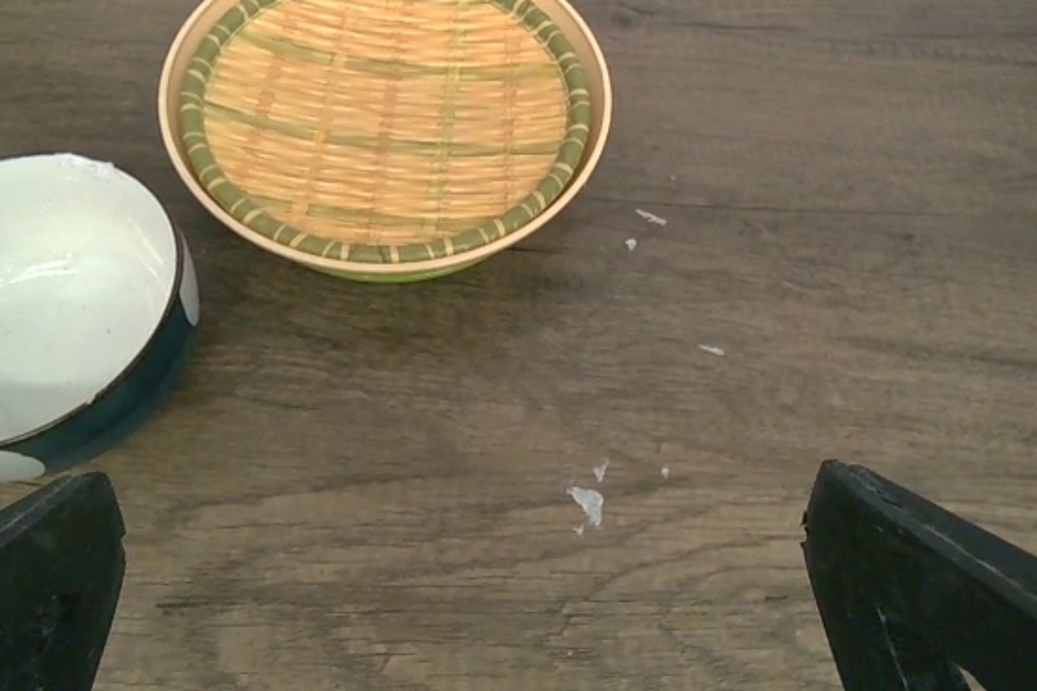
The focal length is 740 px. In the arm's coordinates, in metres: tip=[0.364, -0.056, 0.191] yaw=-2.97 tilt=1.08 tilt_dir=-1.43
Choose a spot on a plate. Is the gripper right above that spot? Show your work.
Plate: at (386, 106)
Going straight down, the gripper lands at: (435, 679)
Offset right in the picture ≈ -0.027 m
Offset up in the picture ≈ 0.226 m
Picture right, in the arm's axes = (cos(yaw), sin(yaw)) = (cos(-2.97), sin(-2.97)) = (-0.985, -0.171)
Picture up, in the arm's axes = (-sin(yaw), cos(yaw)) = (0.171, -0.985)
Move = offset right * picture right + offset up * picture up = -0.027 * (-0.985, -0.171) + 0.226 * (0.171, -0.985) = (0.065, -0.218) m
New position = tip + move = (0.364, -0.056) + (0.065, -0.218) = (0.429, -0.274) m
Length of the move = sqrt(0.065^2 + (-0.218)^2) = 0.227 m
Lined up (within 0.02 m)? 0.227 >= 0.02, so no
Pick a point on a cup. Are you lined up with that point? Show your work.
Cup: at (6, 306)
Going straight down, the gripper lands at: (435, 679)
Offset right in the picture ≈ -0.172 m
Offset up in the picture ≈ 0.125 m
Picture right, in the arm's axes = (cos(yaw), sin(yaw)) = (cos(-2.97), sin(-2.97)) = (-0.985, -0.171)
Picture up, in the arm's axes = (-sin(yaw), cos(yaw)) = (0.171, -0.985)
Move = offset right * picture right + offset up * picture up = -0.172 * (-0.985, -0.171) + 0.125 * (0.171, -0.985) = (0.191, -0.094) m
New position = tip + move = (0.364, -0.056) + (0.191, -0.094) = (0.555, -0.150) m
Length of the move = sqrt(0.191^2 + (-0.094)^2) = 0.213 m
Lined up (within 0.02 m)? 0.213 >= 0.02, so no
